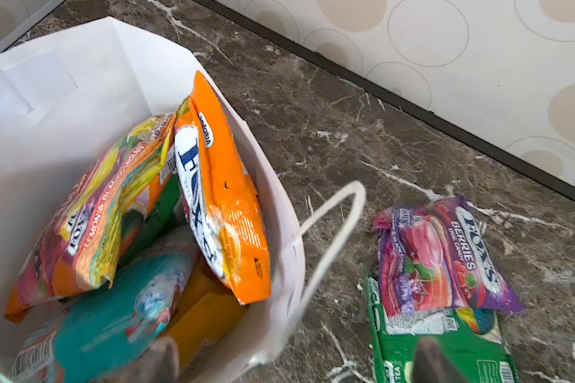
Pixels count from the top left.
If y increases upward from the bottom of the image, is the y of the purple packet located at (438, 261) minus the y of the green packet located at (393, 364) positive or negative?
Positive.

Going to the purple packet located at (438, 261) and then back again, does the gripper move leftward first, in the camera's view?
No.

